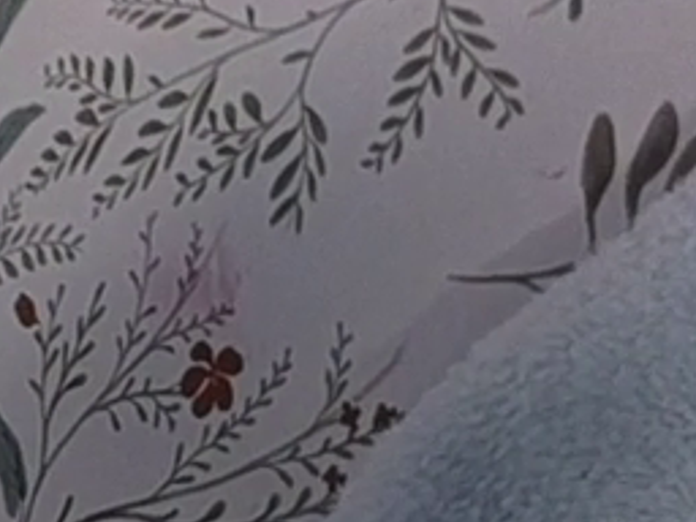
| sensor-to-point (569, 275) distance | 12 cm |
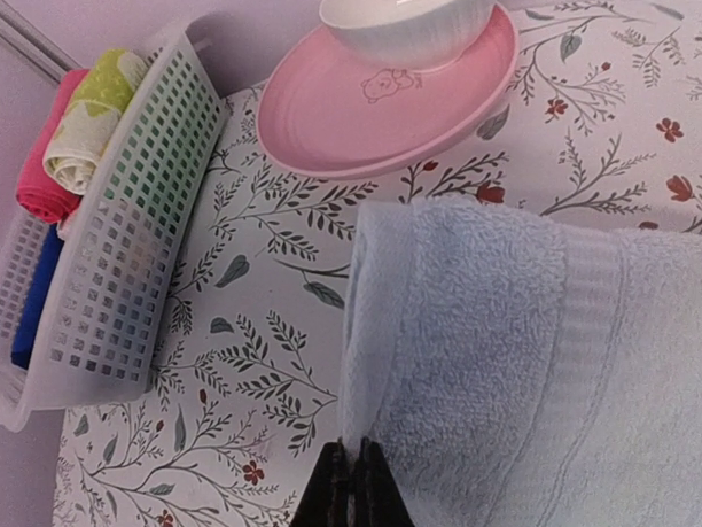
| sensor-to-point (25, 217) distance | 33 cm |
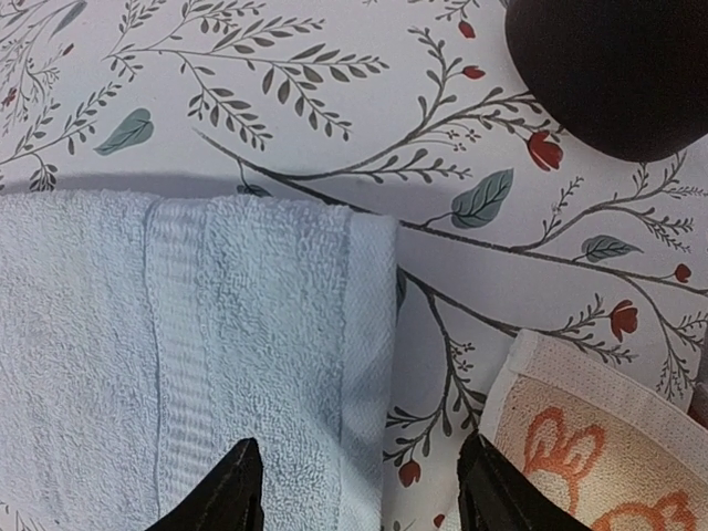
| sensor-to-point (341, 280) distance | 12 cm |
